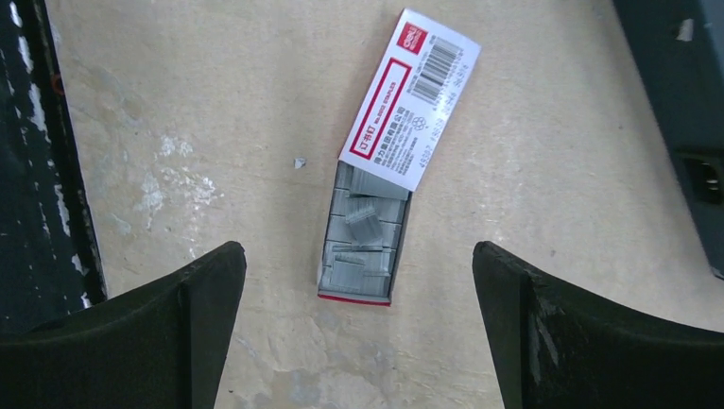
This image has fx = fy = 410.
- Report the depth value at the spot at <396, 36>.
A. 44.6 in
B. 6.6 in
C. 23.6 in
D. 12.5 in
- B
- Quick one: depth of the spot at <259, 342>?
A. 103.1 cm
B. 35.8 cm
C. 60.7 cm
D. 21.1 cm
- D
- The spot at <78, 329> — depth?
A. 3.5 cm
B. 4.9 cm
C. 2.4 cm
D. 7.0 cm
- D
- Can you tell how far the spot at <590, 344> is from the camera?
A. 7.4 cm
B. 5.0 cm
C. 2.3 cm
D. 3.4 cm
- A
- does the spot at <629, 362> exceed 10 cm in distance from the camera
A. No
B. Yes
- A
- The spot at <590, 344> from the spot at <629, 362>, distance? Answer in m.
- 0.011 m
